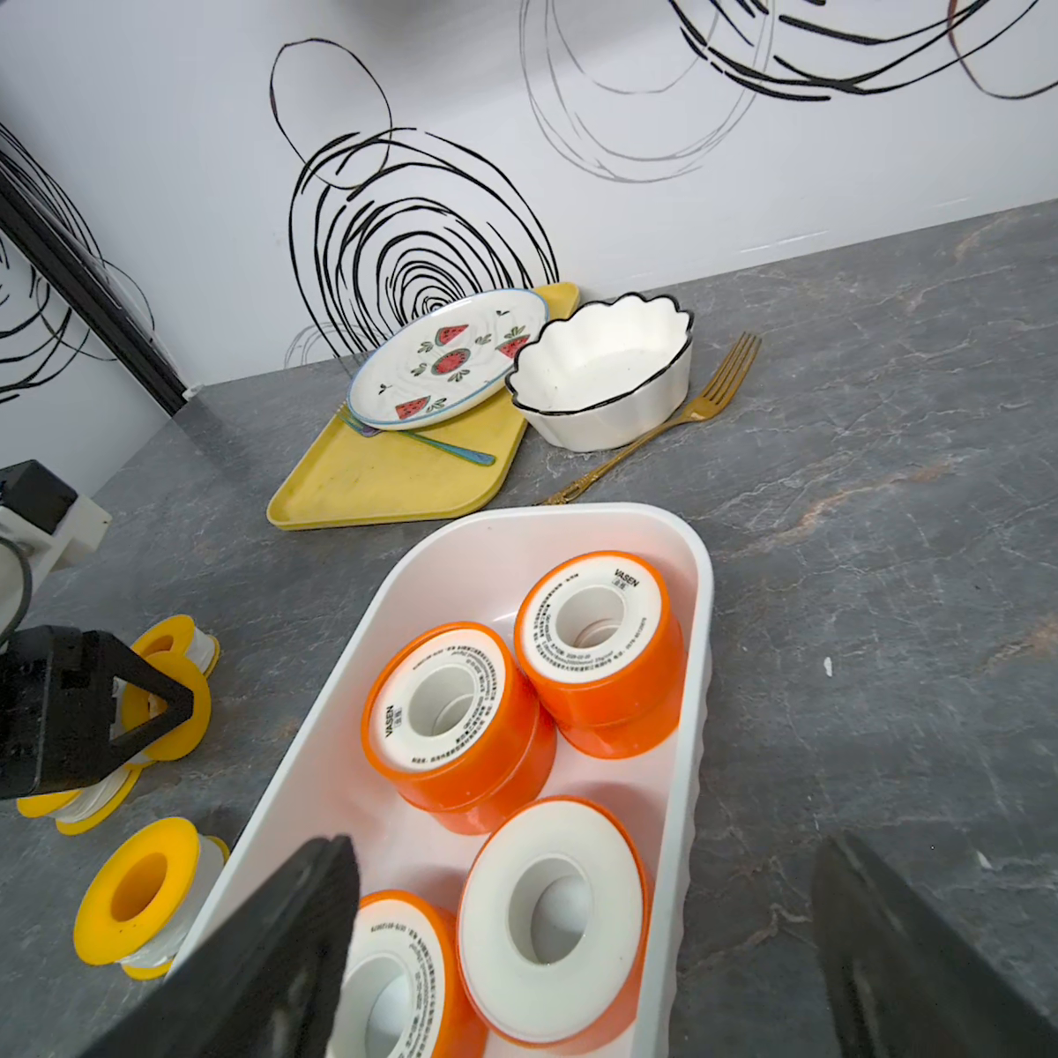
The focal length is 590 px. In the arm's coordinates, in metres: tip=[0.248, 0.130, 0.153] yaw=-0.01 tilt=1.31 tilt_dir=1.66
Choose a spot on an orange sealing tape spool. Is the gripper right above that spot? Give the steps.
Orange sealing tape spool: at (602, 651)
Where the gripper would land: (742, 1040)
Offset right in the image ≈ -0.026 m
Offset up in the image ≈ 0.108 m
Image right, in the arm's axes = (cos(yaw), sin(yaw)) = (cos(-0.01), sin(-0.01)) = (1.000, -0.010)
Image up, in the arm's axes = (-sin(yaw), cos(yaw)) = (0.010, 1.000)
Move = offset right × image right + offset up × image up = -0.026 × (1.000, -0.010) + 0.108 × (0.010, 1.000) = (-0.025, 0.108) m
Target = tip + move = (0.248, 0.130) + (-0.025, 0.108) = (0.223, 0.238) m
Length of the move = √((-0.025)² + 0.108²) = 0.111 m
Lined up (within 0.02 m)? 0.111 ≥ 0.02, so no
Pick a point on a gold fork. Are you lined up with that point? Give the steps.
Gold fork: at (702, 409)
Where the gripper would land: (742, 1040)
Offset right in the image ≈ 0.033 m (measured in the arm's xy plane; from this camera angle, the point appears left of the landing spot)
Offset up in the image ≈ 0.317 m
Image right, in the arm's axes = (cos(yaw), sin(yaw)) = (cos(-0.01), sin(-0.01)) = (1.000, -0.010)
Image up, in the arm's axes = (-sin(yaw), cos(yaw)) = (0.010, 1.000)
Move = offset right × image right + offset up × image up = 0.033 × (1.000, -0.010) + 0.317 × (0.010, 1.000) = (0.036, 0.317) m
Target = tip + move = (0.248, 0.130) + (0.036, 0.317) = (0.284, 0.447) m
Length of the move = √(0.036² + 0.317²) = 0.319 m
Lined up (within 0.02 m)? 0.319 ≥ 0.02, so no
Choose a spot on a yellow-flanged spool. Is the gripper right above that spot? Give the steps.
Yellow-flanged spool: at (144, 897)
Where the gripper would land: (742, 1040)
Offset right in the image ≈ -0.270 m
Offset up in the image ≈ 0.057 m
Image right, in the arm's axes = (cos(yaw), sin(yaw)) = (cos(-0.01), sin(-0.01)) = (1.000, -0.010)
Image up, in the arm's axes = (-sin(yaw), cos(yaw)) = (0.010, 1.000)
Move = offset right × image right + offset up × image up = -0.270 × (1.000, -0.010) + 0.057 × (0.010, 1.000) = (-0.269, 0.060) m
Target = tip + move = (0.248, 0.130) + (-0.269, 0.060) = (-0.021, 0.190) m
Length of the move = √((-0.269)² + 0.060²) = 0.276 m
Lined up (within 0.02 m)? 0.276 ≥ 0.02, so no
